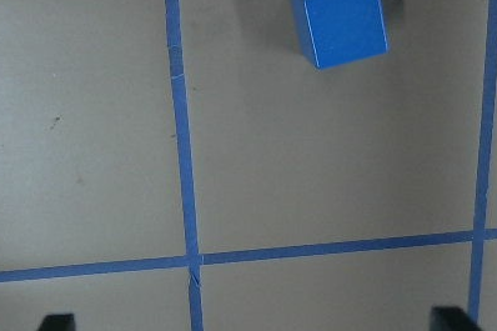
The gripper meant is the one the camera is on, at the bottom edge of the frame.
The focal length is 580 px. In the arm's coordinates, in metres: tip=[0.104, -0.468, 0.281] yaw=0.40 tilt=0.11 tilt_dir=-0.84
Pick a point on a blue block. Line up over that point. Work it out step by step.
Blue block: pixel (337, 13)
Where the gripper would land: (208, 108)
Offset right in the image ≈ 0.083 m
Offset up in the image ≈ 0.072 m
Image right, in the arm's axes = (cos(yaw), sin(yaw)) = (cos(0.40), sin(0.40)) = (0.921, 0.389)
Image up, in the arm's axes = (-sin(yaw), cos(yaw)) = (-0.389, 0.921)
Move = offset right × image right + offset up × image up = 0.083 × (0.921, 0.389) + 0.072 × (-0.389, 0.921) = (0.048, 0.099) m
Goal = tip + move = (0.104, -0.468) + (0.048, 0.099) = (0.152, -0.369) m
Distance to move = √(0.048² + 0.099²) = 0.110 m
Lined up before the move (within 0.02 m)? 0.110 ≥ 0.02, so no
